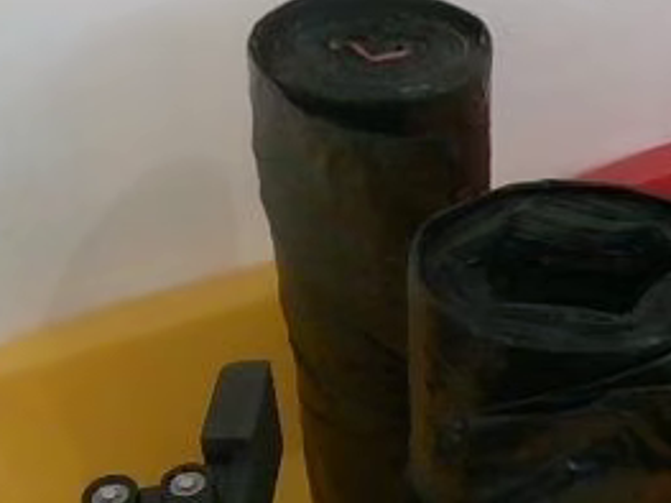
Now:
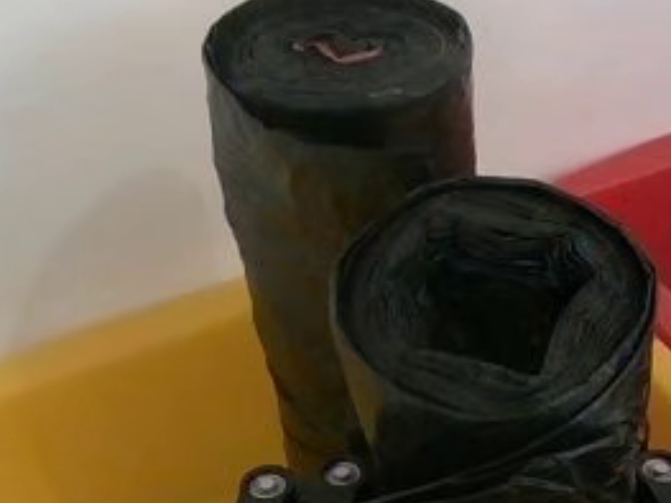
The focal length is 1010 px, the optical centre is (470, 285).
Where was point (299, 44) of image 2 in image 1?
[335, 43]
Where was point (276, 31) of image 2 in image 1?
[314, 31]
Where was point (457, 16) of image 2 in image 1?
[479, 22]
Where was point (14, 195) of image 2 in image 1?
[57, 176]
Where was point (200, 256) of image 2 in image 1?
[225, 242]
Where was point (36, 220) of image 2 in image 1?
[77, 201]
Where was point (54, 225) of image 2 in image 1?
[93, 207]
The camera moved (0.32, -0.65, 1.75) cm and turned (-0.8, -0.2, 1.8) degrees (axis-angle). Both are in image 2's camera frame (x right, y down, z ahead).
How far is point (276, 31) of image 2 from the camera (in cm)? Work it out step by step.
Same point in image 1: (314, 31)
Lens distortion: small
Corrected for the turn = (314, 31) rotated by (0.8, 0.2, -1.8) degrees = (309, 21)
Shift in x = 309 − 276 = 33 px
Pixels from centre = 309 − 470 = -161 px
Depth = (focal length × move right − pixels from centre × move ahead) / shift = (1010 × 0.32 − (-161) × 1.75) / 33 = (323.2 − (-281.75)) / 33 = 604.95 / 33 = 18.3 cm
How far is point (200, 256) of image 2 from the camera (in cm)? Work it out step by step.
Same point in image 1: (225, 242)
Lens distortion: small
Corrected for the turn = (225, 242) rotated by (0.8, 0.2, -1.8) degrees = (227, 236)
Shift in x = 227 − 200 = 27 px
Pixels from centre = 227 − 470 = -243 px
Depth = (focal length × move right − pixels from centre × move ahead) / shift = (1010 × 0.32 − (-243) × 1.75) / 27 = (323.2 − (-425.25)) / 27 = 748.45 / 27 = 27.7 cm
